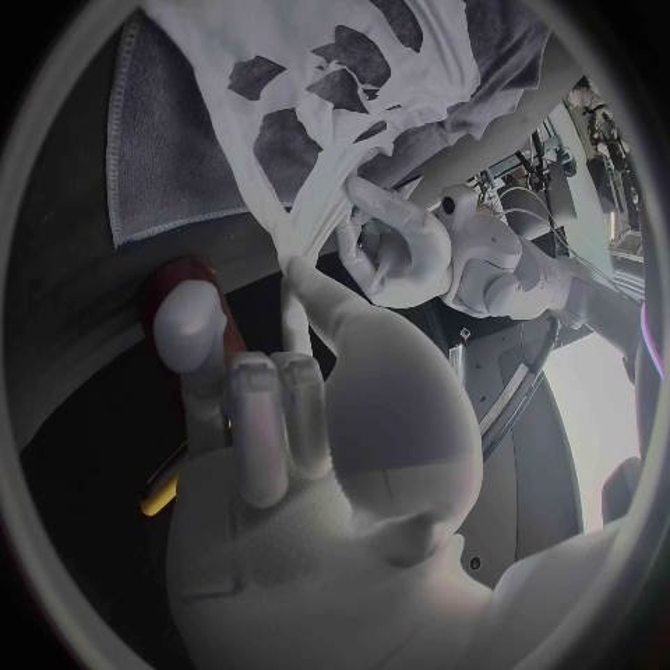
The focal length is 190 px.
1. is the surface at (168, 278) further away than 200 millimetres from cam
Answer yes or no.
No
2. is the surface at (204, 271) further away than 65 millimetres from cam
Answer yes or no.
Yes
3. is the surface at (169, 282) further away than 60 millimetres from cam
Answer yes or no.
Yes
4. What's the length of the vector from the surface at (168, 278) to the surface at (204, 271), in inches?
1.4 inches
